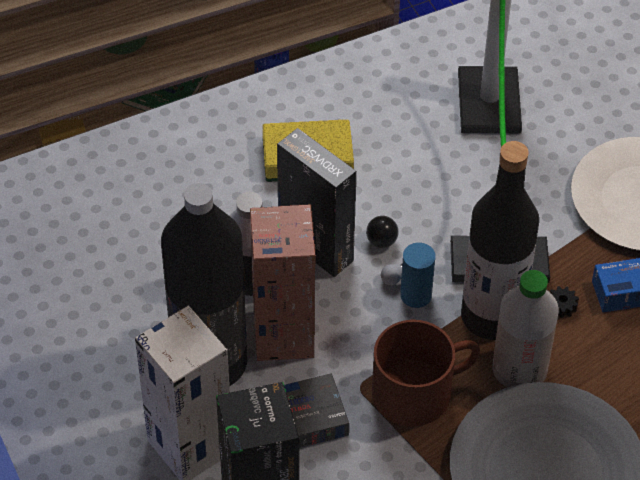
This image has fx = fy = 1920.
**Estimate the camera's range to the box located at (317,410). Roughly is fine.**
~2.2 m

**The spot at pixel (104,378) closer than 3.7 m to the lens?**
yes

**Check: the gear located at (567,300) nearer than 1.5 m to camera?**
no

**What's the depth to the cylinder located at (417,275)? Roughly is fine.**
~2.2 m

**Need depth of the spot at pixel (345,261) from the camera. Roughly is fine.**
~2.3 m

